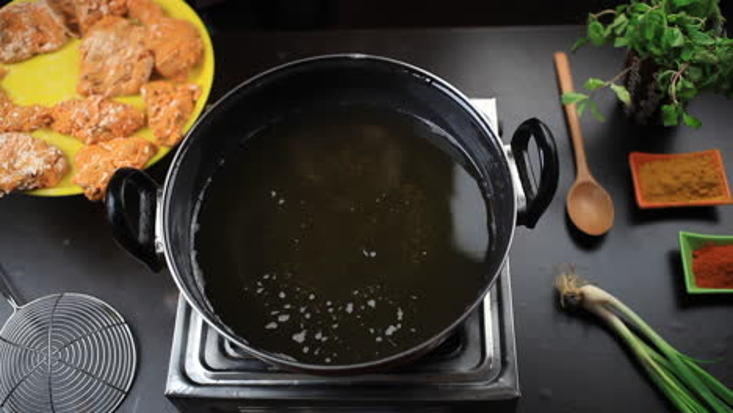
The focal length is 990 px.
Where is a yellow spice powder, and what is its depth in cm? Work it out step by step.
Position in the image: (680, 179)
Endpoints: (639, 180), (721, 180)
Apparent size = 721 - 639 = 82 px
Physical size ≈ 7.7 cm
Distance = focal length * physical size / apparent size = 990 * 7.7 / 82 = 93.0 cm
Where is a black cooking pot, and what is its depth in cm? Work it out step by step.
Position in the image: (307, 93)
Endpoints: (107, 202), (552, 143)
Apparent size = sqrt((552 - 107)^2 + (202 - 143)^2) = 449 px
Physical size ≈ 38.9 cm
Distance = focal length * physical size / apparent size = 990 * 38.9 / 449 = 85.8 cm
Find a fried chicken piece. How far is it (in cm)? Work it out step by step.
Position in the image: (96, 119)
Endpoints: (52, 116), (144, 121)
Apparent size = sqrt((144 - 52)^2 + (121 - 116)^2) = 92 px
Physical size ≈ 9.1 cm
Distance = focal length * physical size / apparent size = 990 * 9.1 / 92 = 97.9 cm
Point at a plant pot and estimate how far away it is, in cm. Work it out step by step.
Position in the image: (642, 91)
Endpoints: (633, 52), (649, 124)
Apparent size = sqrt((649 - 633)^2 + (124 - 52)^2) = 74 px
Physical size ≈ 7.1 cm
Distance = focal length * physical size / apparent size = 990 * 7.1 / 74 = 95.0 cm
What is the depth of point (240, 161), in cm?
88.6
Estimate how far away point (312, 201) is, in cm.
86.7
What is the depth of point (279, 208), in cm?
86.5
